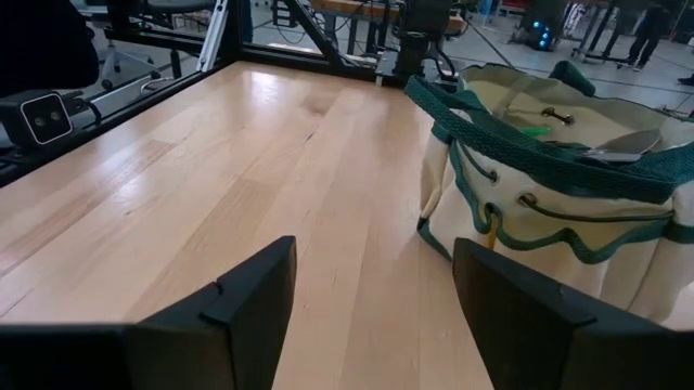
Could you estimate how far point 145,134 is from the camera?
0.414 metres
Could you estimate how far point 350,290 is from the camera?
0.254 metres
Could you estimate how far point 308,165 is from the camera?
0.395 metres
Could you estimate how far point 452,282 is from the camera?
0.273 metres
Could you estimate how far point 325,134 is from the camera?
0.463 metres
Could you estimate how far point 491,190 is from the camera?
0.214 metres
